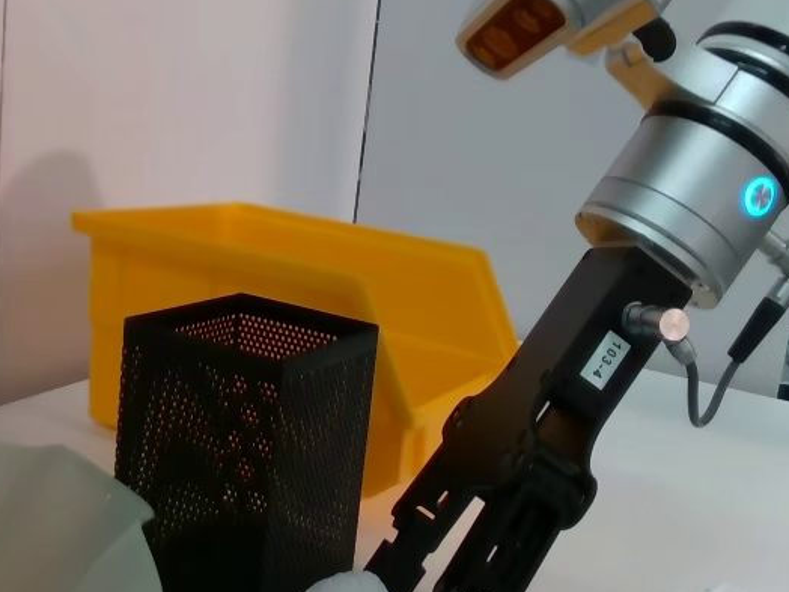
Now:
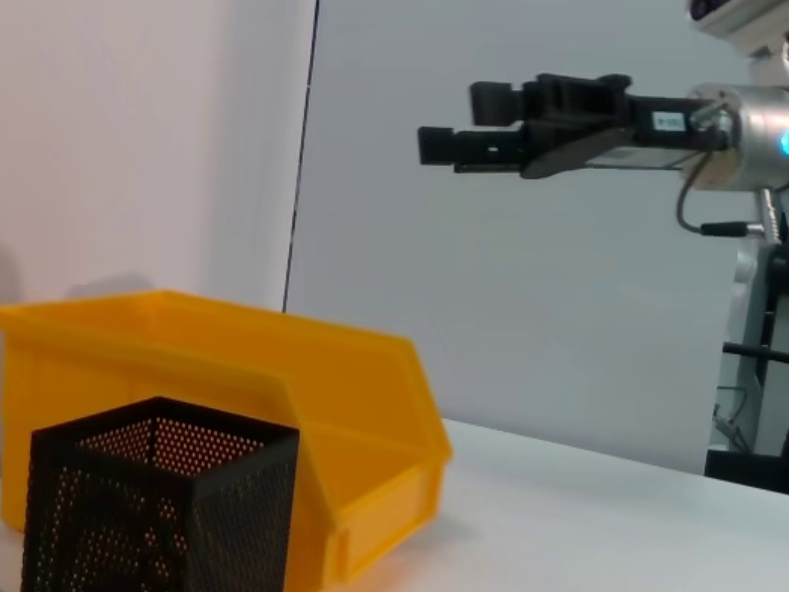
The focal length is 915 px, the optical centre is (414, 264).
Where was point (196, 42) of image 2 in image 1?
out of view
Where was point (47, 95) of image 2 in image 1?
[125, 6]
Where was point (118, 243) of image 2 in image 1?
[194, 157]
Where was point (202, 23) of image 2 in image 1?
out of view
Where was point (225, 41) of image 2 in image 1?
out of view
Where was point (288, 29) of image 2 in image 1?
out of view
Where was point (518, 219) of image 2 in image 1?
[592, 137]
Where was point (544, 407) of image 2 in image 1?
hidden
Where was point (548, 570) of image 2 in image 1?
[619, 478]
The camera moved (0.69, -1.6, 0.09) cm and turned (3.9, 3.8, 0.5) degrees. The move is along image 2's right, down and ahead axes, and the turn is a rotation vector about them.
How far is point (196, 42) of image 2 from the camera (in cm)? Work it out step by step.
In image 1: out of view, so can't triangulate
Depth by eye ≈ 69.9 cm
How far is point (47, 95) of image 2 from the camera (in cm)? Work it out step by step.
In image 1: (125, 6)
Lens distortion: small
Without the rotation = (125, 6) rotated by (-3.9, -3.8, -0.5) degrees = (60, 70)
Parallax in y = 70 - 95 = -25 px
Pixels from centre = 70 - 264 = -194 px
Depth = (focal length * move down - pixels from centre * move ahead) / parallax = (915 * (-1.6) - (-194) * 0.09) / (-25) = (-1464 - (-17.46)) / (-25) = -1446.54 / (-25) = 57.9 cm
